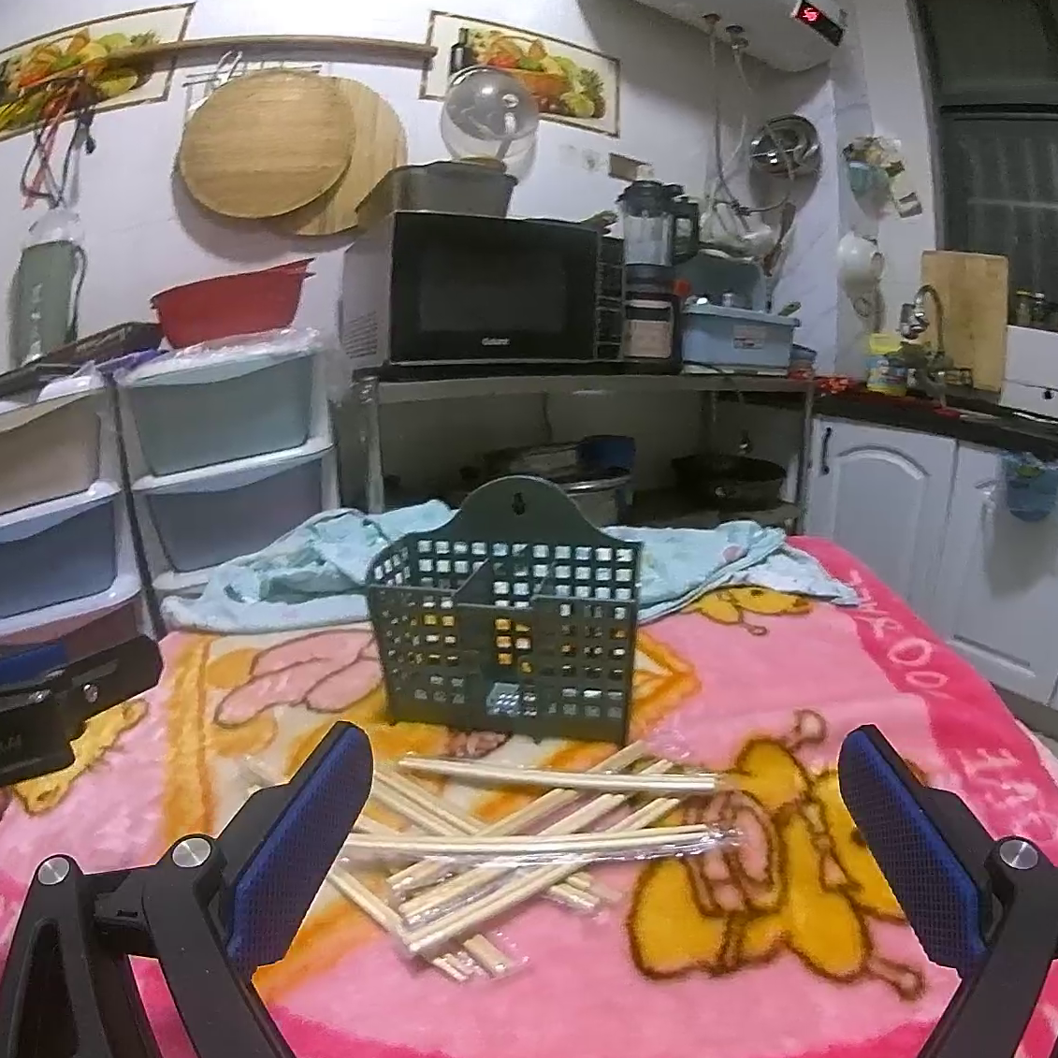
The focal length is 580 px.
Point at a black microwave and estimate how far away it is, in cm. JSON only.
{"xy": [437, 289], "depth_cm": 80.0}
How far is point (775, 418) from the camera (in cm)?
156.8
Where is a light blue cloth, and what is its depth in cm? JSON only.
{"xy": [308, 580], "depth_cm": 55.4}
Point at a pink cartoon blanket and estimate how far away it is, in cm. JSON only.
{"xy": [729, 1020], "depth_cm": 18.3}
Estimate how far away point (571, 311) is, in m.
0.946
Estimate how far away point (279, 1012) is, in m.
0.164
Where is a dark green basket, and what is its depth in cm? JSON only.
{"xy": [505, 614], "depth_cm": 34.1}
